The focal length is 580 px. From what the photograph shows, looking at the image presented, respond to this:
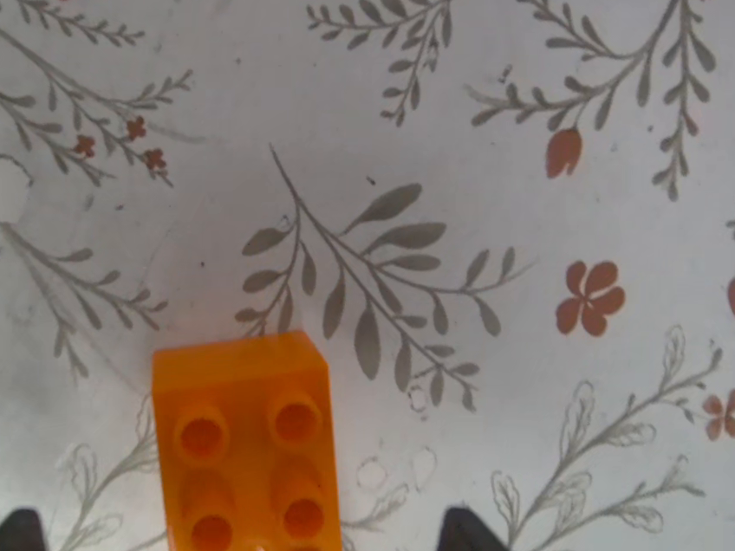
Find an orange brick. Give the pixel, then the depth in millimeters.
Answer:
(253, 523), 106 millimeters

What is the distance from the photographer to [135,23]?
0.10 meters

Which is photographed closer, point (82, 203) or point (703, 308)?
point (82, 203)

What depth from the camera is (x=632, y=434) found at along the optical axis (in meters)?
0.15

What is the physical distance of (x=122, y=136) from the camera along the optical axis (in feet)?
0.33

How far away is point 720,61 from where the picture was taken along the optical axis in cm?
13.6

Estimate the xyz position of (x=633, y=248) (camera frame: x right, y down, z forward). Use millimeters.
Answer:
(54, -6, 138)

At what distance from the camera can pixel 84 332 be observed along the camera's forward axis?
0.348 feet

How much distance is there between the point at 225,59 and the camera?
0.10 meters

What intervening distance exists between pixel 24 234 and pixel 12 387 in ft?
0.09

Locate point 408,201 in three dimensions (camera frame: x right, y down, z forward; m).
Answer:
(0.007, -0.014, 0.121)

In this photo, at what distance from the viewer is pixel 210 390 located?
9.8 cm

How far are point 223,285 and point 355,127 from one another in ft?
0.13

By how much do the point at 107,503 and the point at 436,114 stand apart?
0.10 m

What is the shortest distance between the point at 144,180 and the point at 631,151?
0.331 ft

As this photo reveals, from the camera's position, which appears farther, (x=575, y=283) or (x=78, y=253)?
(x=575, y=283)

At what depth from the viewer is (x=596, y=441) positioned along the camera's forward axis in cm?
14.4

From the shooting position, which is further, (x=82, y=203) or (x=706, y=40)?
(x=706, y=40)
